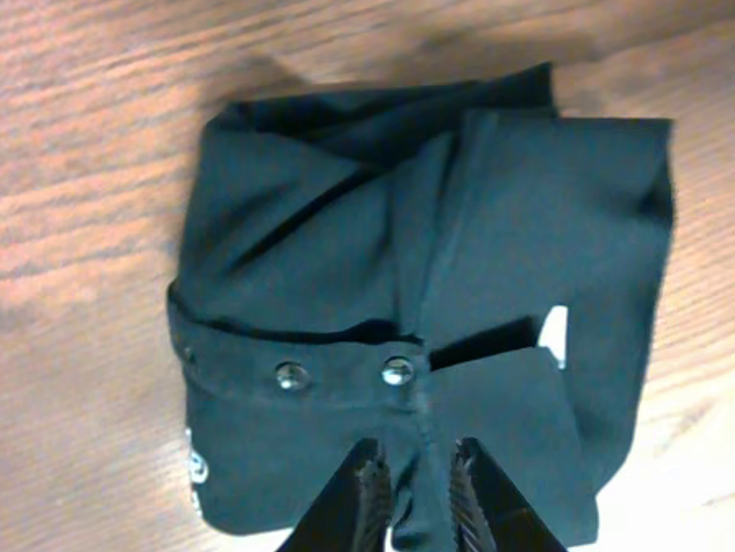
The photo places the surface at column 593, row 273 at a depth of 193 millimeters.
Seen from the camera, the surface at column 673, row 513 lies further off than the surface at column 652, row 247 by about 108 millimeters.
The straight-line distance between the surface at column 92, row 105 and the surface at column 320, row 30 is 105 millimeters.
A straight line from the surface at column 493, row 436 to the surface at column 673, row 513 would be 178 millimeters long.
